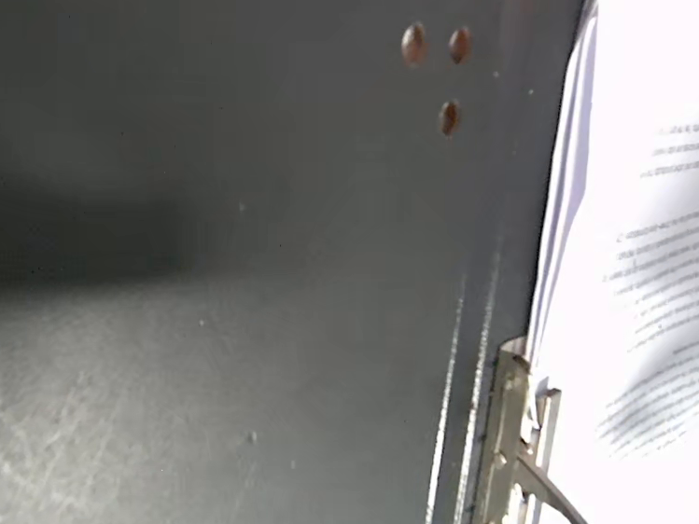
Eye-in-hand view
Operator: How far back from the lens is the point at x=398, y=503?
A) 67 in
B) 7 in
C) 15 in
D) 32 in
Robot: B)
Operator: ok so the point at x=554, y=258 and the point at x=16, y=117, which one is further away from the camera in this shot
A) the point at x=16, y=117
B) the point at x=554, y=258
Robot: B)
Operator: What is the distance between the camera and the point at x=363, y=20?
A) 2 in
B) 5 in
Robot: B)
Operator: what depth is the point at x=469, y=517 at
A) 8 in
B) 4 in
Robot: A)
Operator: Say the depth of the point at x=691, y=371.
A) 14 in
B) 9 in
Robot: A)
